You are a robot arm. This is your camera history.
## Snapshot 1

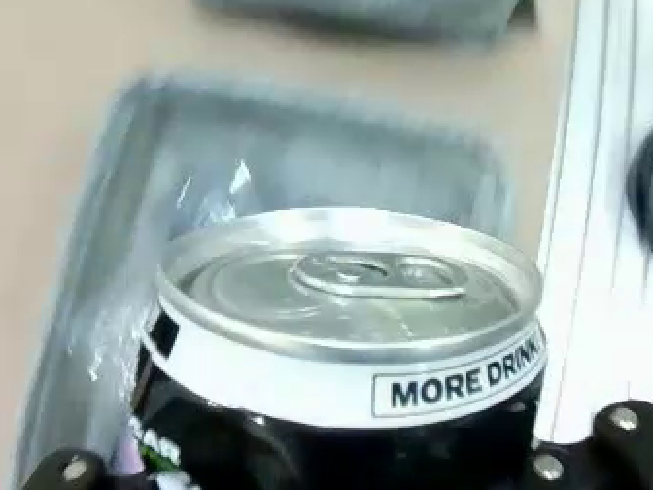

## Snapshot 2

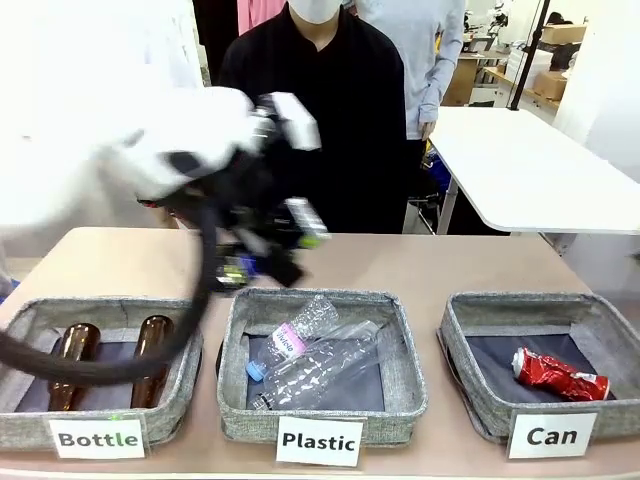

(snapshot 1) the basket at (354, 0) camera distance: 42.1 centimeters.
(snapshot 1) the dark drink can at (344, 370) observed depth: 9.2 centimeters.
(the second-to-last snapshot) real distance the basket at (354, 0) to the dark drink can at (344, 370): 36.9 centimeters.
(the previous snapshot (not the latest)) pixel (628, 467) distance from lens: 10.4 centimeters.
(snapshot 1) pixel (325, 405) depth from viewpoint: 9.1 centimeters.
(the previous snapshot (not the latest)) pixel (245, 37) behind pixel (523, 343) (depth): 36.5 centimeters.
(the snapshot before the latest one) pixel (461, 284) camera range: 11.2 centimeters.
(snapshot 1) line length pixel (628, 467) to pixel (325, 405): 5.3 centimeters.
